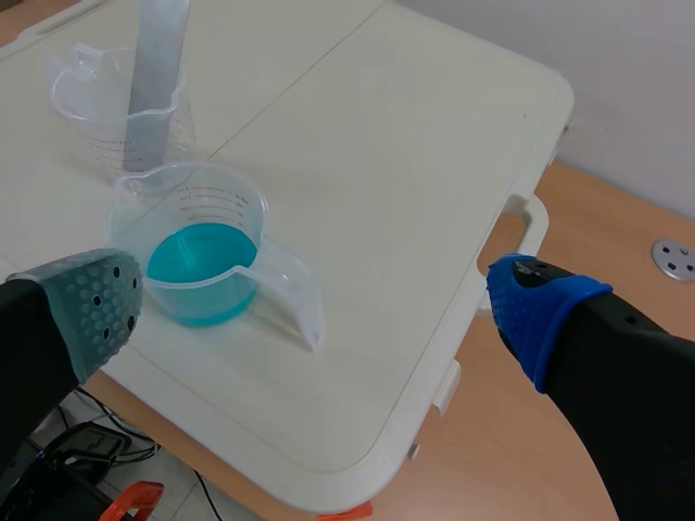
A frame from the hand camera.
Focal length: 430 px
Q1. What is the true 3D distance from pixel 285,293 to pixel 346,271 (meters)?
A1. 0.095 m

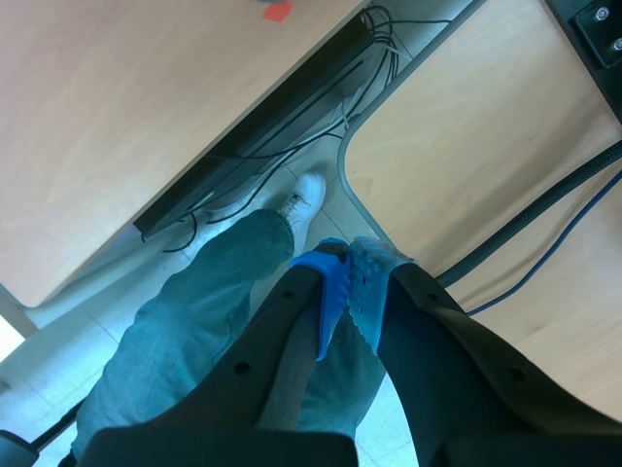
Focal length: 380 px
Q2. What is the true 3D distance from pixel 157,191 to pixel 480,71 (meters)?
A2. 0.363 m

